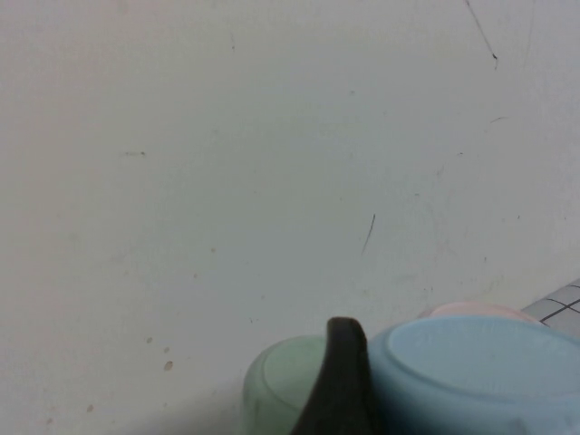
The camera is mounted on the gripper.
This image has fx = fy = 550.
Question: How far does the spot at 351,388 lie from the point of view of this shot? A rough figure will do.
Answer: About 9 centimetres.

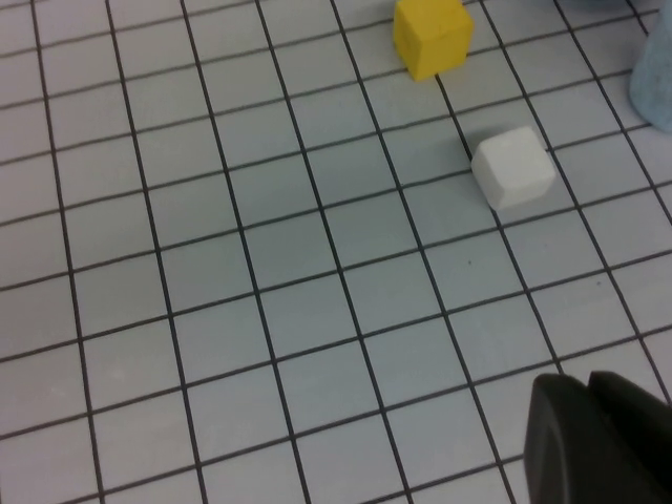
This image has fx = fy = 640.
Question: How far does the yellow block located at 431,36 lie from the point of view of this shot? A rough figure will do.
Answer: About 43 centimetres.

